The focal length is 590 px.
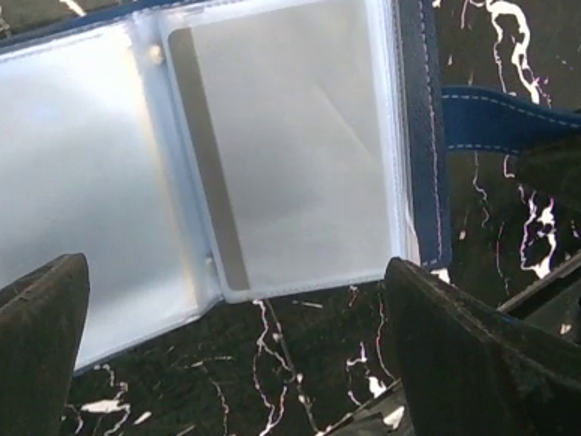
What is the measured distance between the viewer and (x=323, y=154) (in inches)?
6.74

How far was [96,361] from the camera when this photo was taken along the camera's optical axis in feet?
0.623

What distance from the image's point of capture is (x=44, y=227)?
0.158m

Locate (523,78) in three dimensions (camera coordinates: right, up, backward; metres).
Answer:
(0.096, 0.058, -0.248)

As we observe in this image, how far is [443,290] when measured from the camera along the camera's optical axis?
0.120 meters

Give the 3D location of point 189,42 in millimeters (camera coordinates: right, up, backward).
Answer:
(-27, 47, -155)

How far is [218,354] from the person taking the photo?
0.217m

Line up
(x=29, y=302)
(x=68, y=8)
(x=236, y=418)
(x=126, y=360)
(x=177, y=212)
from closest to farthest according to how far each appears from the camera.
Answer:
1. (x=29, y=302)
2. (x=68, y=8)
3. (x=177, y=212)
4. (x=126, y=360)
5. (x=236, y=418)

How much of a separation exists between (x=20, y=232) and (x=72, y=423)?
0.253 feet

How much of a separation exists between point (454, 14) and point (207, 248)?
0.125 meters

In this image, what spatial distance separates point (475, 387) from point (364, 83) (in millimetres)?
94

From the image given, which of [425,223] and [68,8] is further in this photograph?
[425,223]

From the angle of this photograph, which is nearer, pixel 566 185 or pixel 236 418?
pixel 566 185

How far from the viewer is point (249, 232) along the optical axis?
0.596 ft

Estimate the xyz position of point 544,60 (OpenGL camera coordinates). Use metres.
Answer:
(0.105, 0.066, -0.251)

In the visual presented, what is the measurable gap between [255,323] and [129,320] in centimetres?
5.5

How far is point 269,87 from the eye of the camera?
0.531ft

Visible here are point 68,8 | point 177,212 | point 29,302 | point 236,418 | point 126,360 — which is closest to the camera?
point 29,302

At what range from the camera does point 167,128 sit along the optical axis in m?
0.165

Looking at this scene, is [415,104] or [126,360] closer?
[415,104]

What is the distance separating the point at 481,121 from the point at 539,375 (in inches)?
4.28

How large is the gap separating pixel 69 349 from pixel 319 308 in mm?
121

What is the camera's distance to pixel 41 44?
0.142 meters
